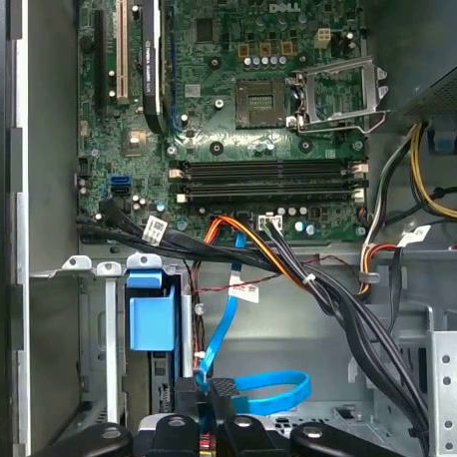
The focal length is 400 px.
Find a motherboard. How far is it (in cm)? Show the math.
Pixel: (196, 134)
Endpoints: (79, 119), (364, 121)
Size in the image = sqrt((364 - 79)^2 + (121 - 119)^2) = 285 px
Real size: about 23.7 cm
Depth = focal length * real size / size in the image = 400 * 23.7 / 285 = 33.3 cm
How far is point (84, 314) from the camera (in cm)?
35.5
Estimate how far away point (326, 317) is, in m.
0.347
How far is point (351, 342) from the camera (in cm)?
23.8
